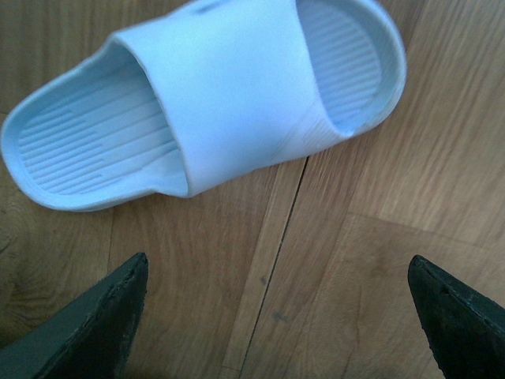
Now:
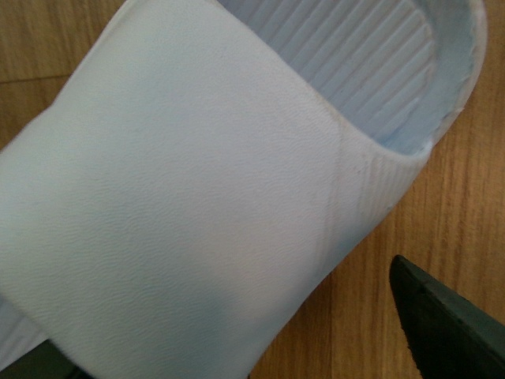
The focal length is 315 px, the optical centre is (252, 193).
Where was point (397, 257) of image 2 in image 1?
on the gripper
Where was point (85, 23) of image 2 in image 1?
out of view
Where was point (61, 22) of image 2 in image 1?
out of view
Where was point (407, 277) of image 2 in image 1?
on the gripper
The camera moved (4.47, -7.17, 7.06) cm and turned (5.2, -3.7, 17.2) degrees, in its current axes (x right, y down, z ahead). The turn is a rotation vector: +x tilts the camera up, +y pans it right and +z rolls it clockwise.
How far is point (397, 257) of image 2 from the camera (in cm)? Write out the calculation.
In image 1: it moves with the camera, so can't triangulate
Estimated depth ~ 9.8 cm
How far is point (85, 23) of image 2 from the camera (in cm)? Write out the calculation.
In image 1: out of view, so can't triangulate
Estimated depth ~ 11.3 cm
